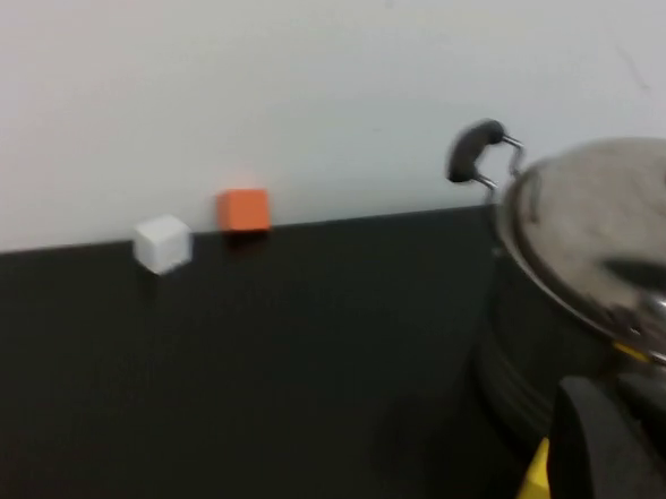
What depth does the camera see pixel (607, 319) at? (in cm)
Looks like 29.4 cm.

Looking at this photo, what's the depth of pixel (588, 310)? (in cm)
It's about 30.0 cm away.

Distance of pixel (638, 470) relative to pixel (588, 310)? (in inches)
Just about 9.1 in.

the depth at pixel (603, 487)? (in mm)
Roughly 78 mm from the viewpoint.

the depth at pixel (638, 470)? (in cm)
Pixel (638, 470) sits about 8.2 cm away.

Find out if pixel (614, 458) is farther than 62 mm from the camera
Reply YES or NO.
YES

